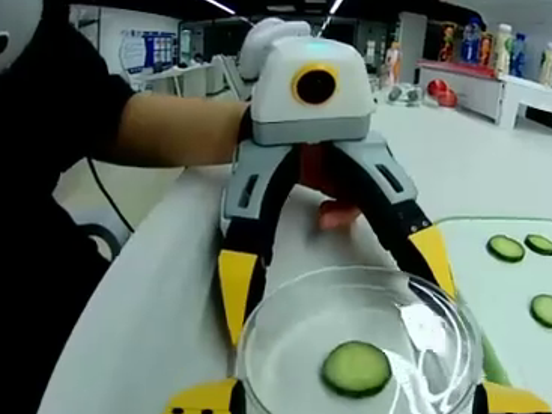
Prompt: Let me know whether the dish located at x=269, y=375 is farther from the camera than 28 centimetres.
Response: Nope

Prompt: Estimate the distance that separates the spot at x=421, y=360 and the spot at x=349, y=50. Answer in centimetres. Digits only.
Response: 17.0

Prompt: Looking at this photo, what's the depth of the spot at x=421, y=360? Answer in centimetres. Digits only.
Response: 11.1

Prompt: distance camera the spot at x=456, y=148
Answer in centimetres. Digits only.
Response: 48.4

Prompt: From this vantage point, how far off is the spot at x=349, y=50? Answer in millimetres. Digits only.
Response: 169

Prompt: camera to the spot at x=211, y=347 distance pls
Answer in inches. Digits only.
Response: 6.2

